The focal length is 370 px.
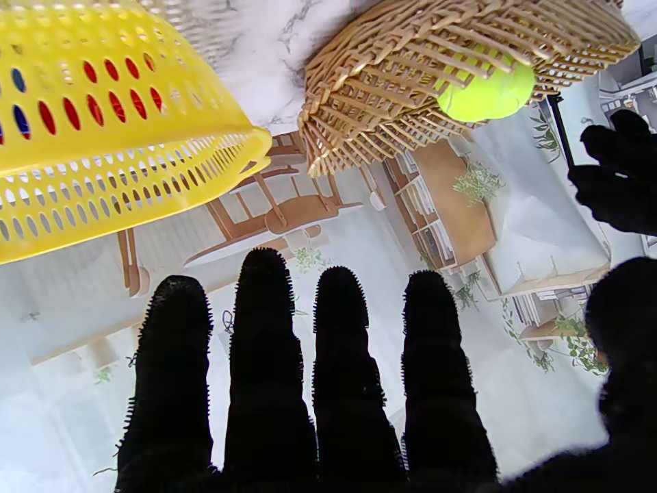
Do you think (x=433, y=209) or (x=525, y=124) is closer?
(x=433, y=209)

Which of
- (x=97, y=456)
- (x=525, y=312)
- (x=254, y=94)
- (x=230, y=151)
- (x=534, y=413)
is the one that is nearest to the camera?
(x=230, y=151)

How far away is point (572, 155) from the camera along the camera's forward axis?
4.168 ft

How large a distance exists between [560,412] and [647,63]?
253.9 centimetres

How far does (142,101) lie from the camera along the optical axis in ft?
0.466

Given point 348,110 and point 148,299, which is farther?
point 148,299

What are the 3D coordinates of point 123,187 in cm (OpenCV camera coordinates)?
(-13.9, -4.0, 26.4)

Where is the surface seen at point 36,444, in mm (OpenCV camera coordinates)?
(-377, 256, 499)

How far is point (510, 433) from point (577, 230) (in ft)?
2.249

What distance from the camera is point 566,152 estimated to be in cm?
127.0

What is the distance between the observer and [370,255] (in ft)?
2.670

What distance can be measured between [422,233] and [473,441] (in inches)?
36.46

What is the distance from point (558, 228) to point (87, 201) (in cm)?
125.3

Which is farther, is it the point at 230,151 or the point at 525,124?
the point at 525,124

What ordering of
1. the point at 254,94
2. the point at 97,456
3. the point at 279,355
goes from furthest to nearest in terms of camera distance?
the point at 97,456, the point at 254,94, the point at 279,355

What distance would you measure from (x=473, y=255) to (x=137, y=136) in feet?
3.331

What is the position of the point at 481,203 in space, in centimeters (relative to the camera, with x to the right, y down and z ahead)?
(45.0, -12.5, 107.2)

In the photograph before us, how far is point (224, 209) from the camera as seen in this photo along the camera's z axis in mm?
681

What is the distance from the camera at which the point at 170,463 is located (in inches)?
3.25

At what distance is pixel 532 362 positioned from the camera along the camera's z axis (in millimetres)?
1020

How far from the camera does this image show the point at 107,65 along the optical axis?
0.145 m

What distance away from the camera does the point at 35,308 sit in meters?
0.538

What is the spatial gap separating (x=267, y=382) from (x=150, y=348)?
0.032 metres
